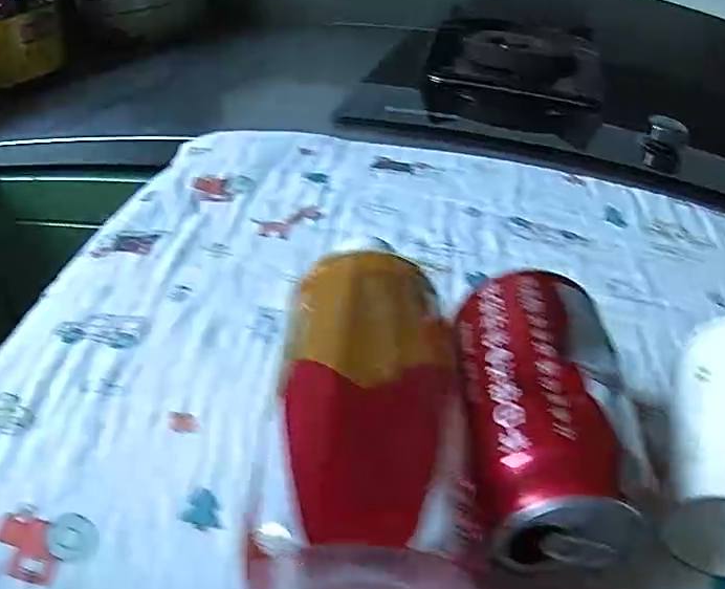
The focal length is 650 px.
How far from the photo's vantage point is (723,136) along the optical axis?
0.67 m

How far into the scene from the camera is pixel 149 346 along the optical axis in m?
0.31

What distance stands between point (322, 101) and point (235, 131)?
109 mm

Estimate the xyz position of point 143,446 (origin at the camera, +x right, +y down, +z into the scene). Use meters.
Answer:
(-0.092, 0.061, 0.252)

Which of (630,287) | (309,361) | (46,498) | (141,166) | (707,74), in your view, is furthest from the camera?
(707,74)

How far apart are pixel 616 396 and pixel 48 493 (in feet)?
0.72

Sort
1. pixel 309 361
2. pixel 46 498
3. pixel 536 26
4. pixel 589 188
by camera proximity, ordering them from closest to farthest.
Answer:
pixel 309 361
pixel 46 498
pixel 589 188
pixel 536 26

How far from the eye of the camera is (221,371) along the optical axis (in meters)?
0.29

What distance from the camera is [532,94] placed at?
0.68 meters

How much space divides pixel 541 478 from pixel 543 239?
24.7 centimetres

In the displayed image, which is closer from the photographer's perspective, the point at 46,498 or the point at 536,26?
the point at 46,498

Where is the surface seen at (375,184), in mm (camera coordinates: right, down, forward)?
(10, -77, 450)

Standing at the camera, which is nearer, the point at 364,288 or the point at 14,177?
the point at 364,288

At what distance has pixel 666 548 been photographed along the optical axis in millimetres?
215

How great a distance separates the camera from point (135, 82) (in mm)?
743

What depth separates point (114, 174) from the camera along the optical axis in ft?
2.04

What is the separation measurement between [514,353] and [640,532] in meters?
0.07

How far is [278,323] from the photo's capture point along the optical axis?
31.8cm

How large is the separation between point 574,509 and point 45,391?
0.24m

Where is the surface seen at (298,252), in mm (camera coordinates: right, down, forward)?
(-37, -25, 375)

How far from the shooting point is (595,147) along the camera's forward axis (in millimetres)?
577

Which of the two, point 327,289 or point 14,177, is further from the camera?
point 14,177

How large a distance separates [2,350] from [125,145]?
13.29 inches
